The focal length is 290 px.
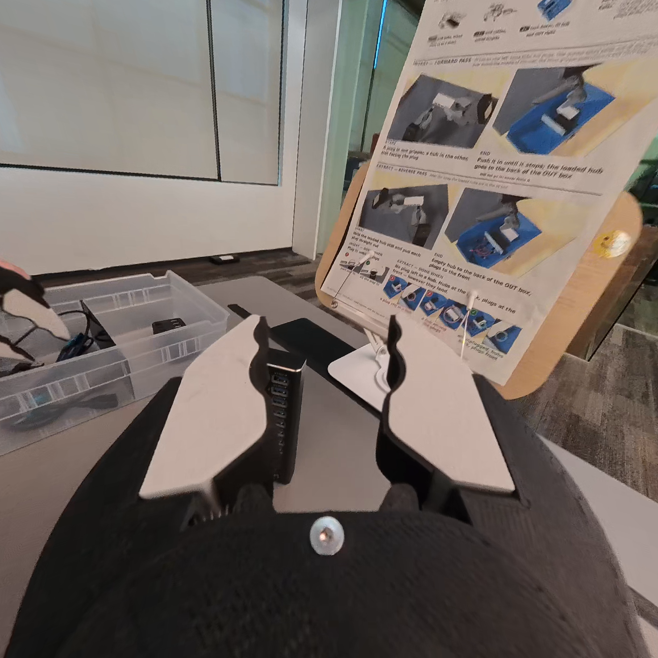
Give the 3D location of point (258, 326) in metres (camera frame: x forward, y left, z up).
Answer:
(0.117, 0.028, 0.001)

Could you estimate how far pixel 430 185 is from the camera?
36.9 cm

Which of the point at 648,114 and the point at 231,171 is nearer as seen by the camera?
the point at 648,114

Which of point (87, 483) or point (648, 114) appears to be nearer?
point (87, 483)

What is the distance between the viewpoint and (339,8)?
254.5cm

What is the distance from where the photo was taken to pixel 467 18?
33.8 centimetres

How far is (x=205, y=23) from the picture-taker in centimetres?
233.6

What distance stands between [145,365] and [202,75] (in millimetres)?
3073

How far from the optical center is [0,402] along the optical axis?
0.290 meters

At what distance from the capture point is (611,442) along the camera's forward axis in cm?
147.0

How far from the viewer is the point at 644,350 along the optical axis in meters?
2.494

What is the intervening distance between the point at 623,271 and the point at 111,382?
2.724m

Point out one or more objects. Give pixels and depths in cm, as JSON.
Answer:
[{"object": "wooden stand", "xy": [585, 305], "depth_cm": 27.9}, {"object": "grey table", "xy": [329, 437], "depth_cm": 39.6}, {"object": "dark hub", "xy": [286, 410], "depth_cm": 27.6}, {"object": "instruction sheet", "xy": [491, 173], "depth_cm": 32.5}]

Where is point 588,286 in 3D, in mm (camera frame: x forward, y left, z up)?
(278, -248, 40)

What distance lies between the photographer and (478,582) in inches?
1.72

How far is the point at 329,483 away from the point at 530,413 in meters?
1.691

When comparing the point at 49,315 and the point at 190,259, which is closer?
the point at 49,315

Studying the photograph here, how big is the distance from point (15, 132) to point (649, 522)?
3.174 meters
